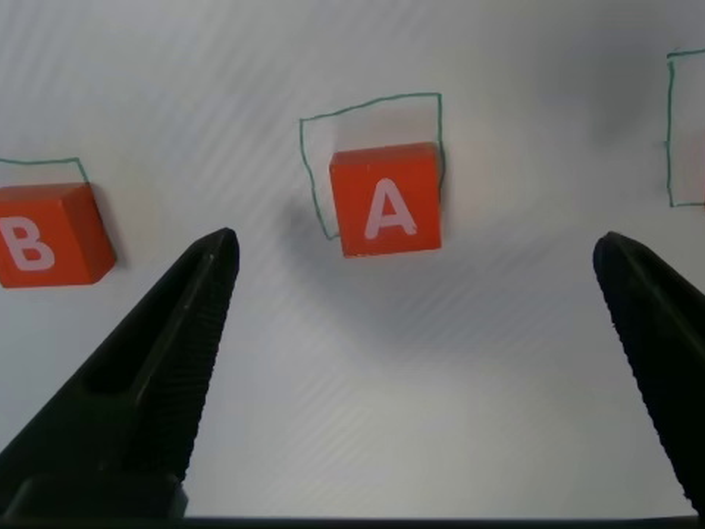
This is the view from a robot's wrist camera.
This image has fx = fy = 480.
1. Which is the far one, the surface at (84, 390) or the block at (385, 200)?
The block at (385, 200).
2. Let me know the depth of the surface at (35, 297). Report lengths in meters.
0.173 meters.
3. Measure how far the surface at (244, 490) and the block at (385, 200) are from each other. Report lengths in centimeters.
15.4 centimeters.
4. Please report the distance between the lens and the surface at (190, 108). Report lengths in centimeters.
14.0 centimeters.
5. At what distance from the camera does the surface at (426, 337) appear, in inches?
6.8 inches.
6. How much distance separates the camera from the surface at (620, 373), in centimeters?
17.6 centimeters.
